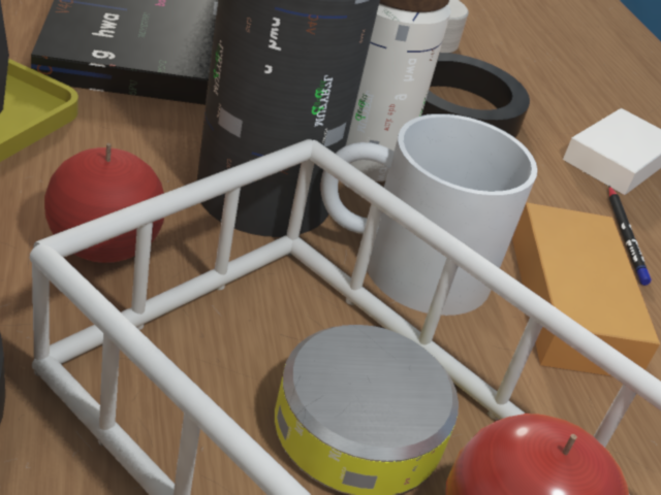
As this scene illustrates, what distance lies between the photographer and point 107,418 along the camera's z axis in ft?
1.32

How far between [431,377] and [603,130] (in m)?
0.35

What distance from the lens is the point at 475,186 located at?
55.6 centimetres

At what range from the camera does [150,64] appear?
25.53 inches

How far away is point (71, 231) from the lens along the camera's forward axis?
40.2 cm

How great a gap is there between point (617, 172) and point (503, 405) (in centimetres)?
27.7

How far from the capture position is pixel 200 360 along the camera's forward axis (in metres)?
0.47

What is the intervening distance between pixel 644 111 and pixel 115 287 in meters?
0.51

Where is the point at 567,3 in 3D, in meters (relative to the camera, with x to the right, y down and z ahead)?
(0.253, -0.260, 0.961)

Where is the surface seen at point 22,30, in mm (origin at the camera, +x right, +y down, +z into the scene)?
(-234, -165, 694)

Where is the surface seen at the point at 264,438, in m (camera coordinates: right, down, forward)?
(-0.031, 0.091, 0.433)

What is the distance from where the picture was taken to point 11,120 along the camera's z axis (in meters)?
0.59

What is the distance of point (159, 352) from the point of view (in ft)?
1.17

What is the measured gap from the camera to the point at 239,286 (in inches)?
20.25

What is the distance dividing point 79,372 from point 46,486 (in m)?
0.07

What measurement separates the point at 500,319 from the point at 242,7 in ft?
0.76

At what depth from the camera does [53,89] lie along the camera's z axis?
0.62 metres

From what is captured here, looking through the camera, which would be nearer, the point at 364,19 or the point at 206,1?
the point at 364,19

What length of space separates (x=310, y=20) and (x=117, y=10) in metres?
0.29
